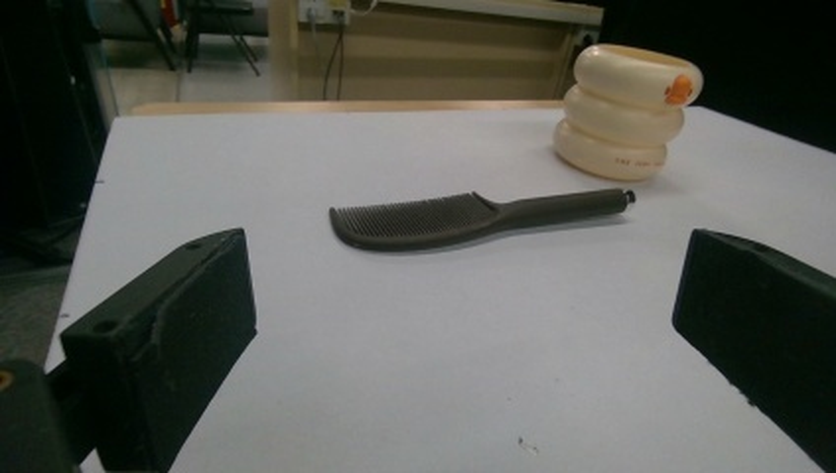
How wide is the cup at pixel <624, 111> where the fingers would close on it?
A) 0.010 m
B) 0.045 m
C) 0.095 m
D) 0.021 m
C
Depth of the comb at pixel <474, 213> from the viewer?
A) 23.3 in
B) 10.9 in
B
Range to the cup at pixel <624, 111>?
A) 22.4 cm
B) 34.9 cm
B
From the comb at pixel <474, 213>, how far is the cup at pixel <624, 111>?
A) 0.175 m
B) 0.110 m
A
